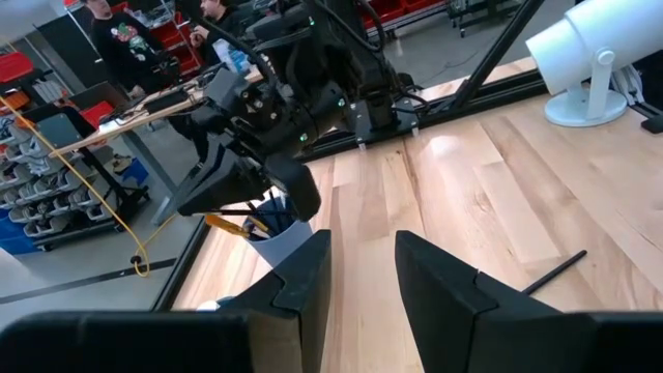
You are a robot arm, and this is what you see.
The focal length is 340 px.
Camera-to-surface at <9, 128> range? Give it in metres. Leave out the unit.
2.2
Are the camera and the surface at <92, 181> more than 4 m apart?
no
Need depth of the surface at <181, 226> from the camera. Give it in metres. Leave out the unit.
2.5
Find the distance between the surface at <102, 117> and the camera. Give it in metres. Leave out the unit.
2.3
From where this photo was taken, how far away is the surface at <40, 54>? Give it in metres. Leave out the unit.
4.1
